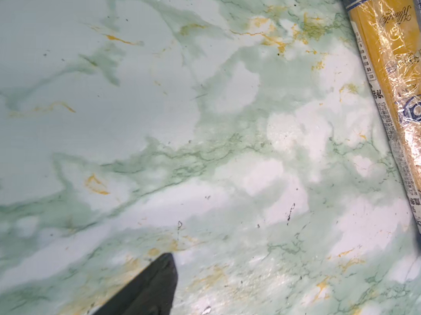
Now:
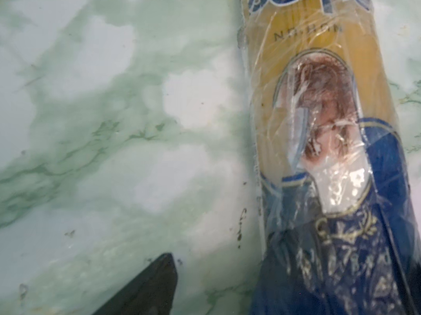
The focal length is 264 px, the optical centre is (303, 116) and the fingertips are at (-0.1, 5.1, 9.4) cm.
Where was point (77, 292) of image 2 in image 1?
[206, 231]
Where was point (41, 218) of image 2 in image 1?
[193, 185]
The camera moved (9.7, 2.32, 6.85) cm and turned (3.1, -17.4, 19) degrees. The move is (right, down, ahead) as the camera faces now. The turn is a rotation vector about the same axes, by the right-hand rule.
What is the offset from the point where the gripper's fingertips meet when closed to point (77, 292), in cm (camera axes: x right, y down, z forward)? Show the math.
Match in image 1: (206, 231)
Lens distortion: small
Without the rotation = (206, 231) rotated by (-3.1, 17.4, -19) degrees = (331, 255)
Disparity in x = 331 - 77 = 254 px
Pixels from centre = 331 - 303 = 28 px
Depth = (focal length * move right - pixels from centre * move ahead) / disparity = (264 * 9.7 - 28 * 6.85) / 254 = (2560.8 - 191.8) / 254 = 2369 / 254 = 9.3 cm
Right of the camera ~ -8.0 cm
Down from the camera ~ 5.8 cm
Offset = (right, down, depth) - fingertips = (-8.0, 5.8, 9.3) - (-0.1, 5.1, 9.4) = (-7.9, 0.7, -0.1) cm
Between the fingers? no
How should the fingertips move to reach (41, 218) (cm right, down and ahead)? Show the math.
Match in image 1: (193, 185)
Lens distortion: small
Without the rotation = (193, 185) rotated by (-3.1, 17.4, -19) degrees = (305, 214)
Disparity in x = 305 - 41 = 264 px
Pixels from centre = 305 - 303 = 2 px
Depth = (focal length * move right - pixels from centre * move ahead) / disparity = (264 * 9.7 - 2 * 6.85) / 264 = (2560.8 - 13.7) / 264 = 2547.1 / 264 = 9.6 cm
Right of the camera ~ -9.5 cm
Down from the camera ~ 3.5 cm
Offset = (right, down, depth) - fingertips = (-9.5, 3.5, 9.6) - (-0.1, 5.1, 9.4) = (-9.4, -1.6, 0.2) cm
Between the fingers? no
